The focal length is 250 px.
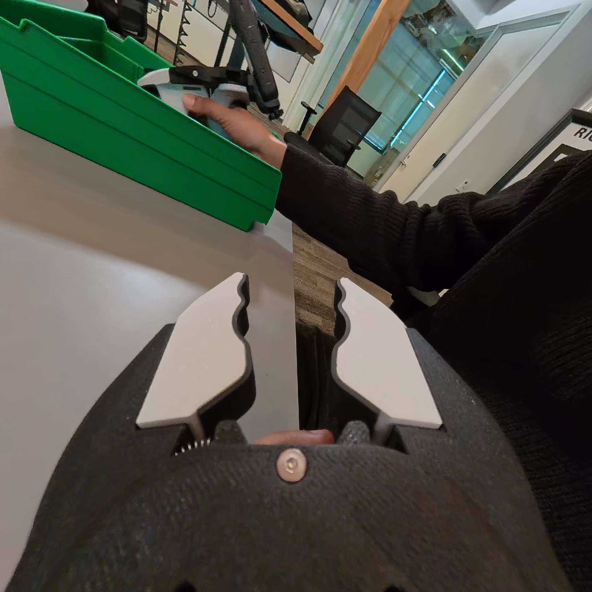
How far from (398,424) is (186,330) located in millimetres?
74

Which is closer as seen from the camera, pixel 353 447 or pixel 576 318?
pixel 353 447

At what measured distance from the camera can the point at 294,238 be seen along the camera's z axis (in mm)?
2145

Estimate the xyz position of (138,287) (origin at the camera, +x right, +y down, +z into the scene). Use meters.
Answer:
(-0.135, -0.007, 0.213)

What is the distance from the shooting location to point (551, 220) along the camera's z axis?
0.235m

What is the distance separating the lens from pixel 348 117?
90.48 inches

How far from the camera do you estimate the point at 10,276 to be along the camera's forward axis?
167 millimetres

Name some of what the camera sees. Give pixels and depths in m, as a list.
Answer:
- grey table [96, 288]: 0.193 m

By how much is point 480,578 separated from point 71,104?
40.6cm

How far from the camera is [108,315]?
18.4 cm

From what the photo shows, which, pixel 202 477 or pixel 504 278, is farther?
pixel 504 278

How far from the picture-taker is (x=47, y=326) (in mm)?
159

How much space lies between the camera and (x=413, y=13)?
3.994 metres

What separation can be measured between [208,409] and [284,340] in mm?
198

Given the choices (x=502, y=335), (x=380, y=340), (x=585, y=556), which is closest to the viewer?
(x=380, y=340)

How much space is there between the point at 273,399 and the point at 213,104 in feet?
1.208

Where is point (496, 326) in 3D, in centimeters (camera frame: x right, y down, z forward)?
(20.0, 3.0, 24.8)

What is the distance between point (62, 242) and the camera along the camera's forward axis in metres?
0.203
